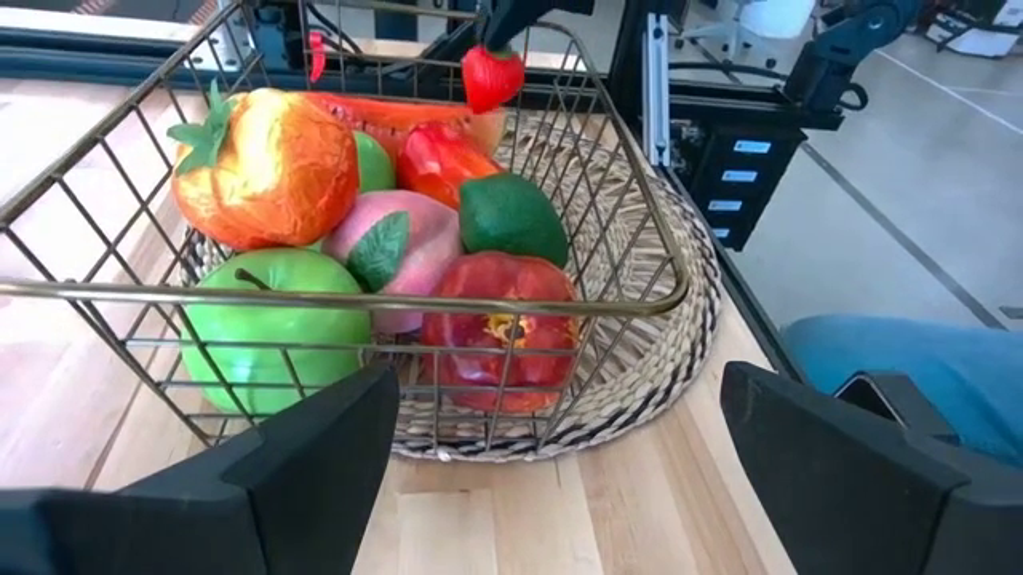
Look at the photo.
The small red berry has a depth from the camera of 32 centimeters.
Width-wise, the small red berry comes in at 4 centimeters.
